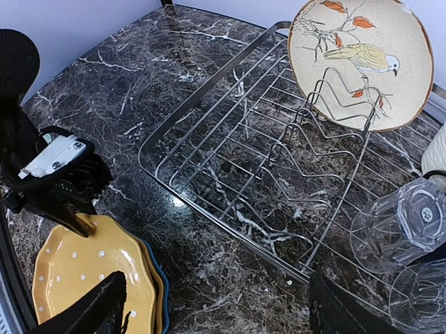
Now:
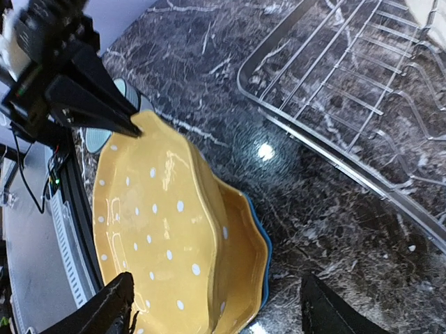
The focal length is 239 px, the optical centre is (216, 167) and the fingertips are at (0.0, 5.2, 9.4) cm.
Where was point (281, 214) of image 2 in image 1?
[177, 259]
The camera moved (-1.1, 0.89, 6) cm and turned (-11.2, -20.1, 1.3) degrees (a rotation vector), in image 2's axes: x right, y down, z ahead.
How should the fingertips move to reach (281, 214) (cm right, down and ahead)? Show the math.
Match in image 1: (177, 259)
Lens distortion: too large to triangulate
Estimated depth ≈ 22.9 cm
Right of the camera ≈ 6.5 cm
Down from the camera ≈ 4.7 cm
From the fingertips = (right, down, depth) - fingertips = (6.5, 4.7, 22.9) - (0.0, 5.2, 9.4) = (6.5, -0.5, 13.5) cm
If I closed now, would that point be between the fingertips? no
